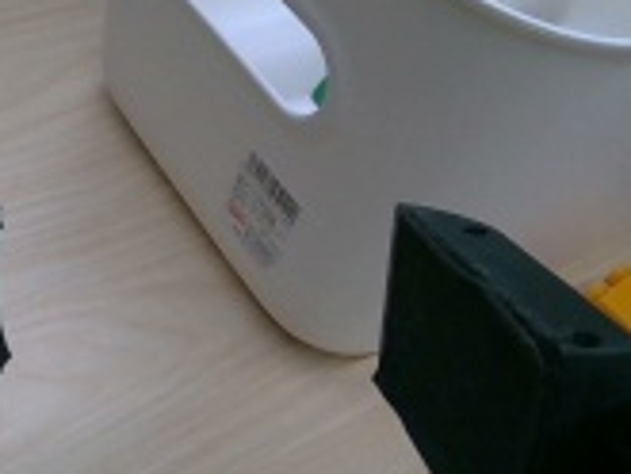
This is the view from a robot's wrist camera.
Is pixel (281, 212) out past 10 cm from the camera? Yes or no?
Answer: Yes.
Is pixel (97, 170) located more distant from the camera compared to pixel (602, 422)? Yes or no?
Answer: Yes.
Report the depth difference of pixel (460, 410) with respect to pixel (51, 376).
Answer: -16.3 cm.
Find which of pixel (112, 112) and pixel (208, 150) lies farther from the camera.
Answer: Pixel (112, 112).
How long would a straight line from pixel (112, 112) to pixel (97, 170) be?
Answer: 3.2 cm.
